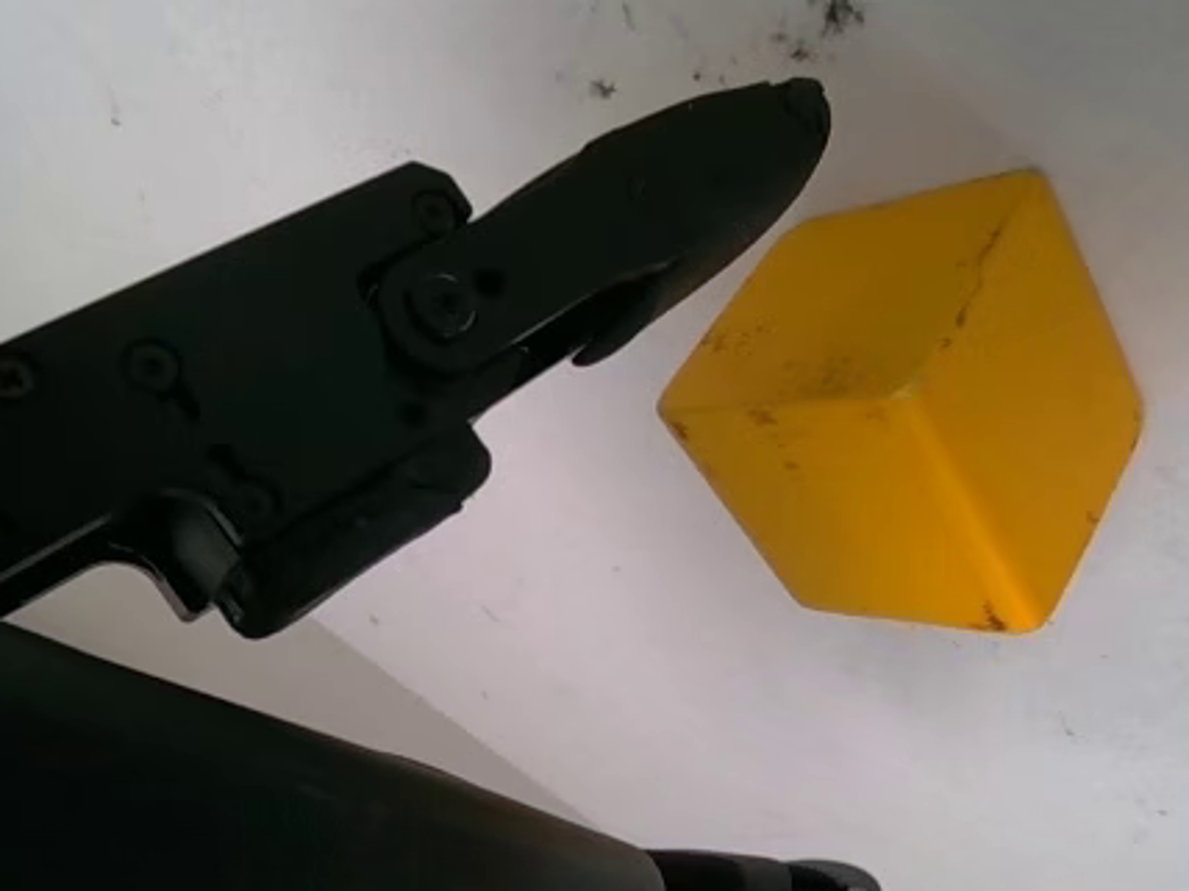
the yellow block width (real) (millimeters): 63
